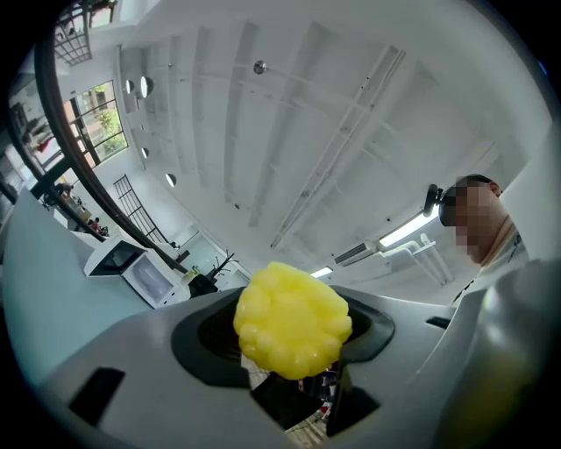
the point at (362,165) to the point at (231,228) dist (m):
4.6
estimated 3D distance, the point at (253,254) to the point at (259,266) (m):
0.5
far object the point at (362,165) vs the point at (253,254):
point at (253,254)
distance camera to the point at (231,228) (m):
4.9
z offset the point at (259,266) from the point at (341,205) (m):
2.1
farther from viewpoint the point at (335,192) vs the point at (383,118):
point at (335,192)
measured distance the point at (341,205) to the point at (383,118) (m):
1.6
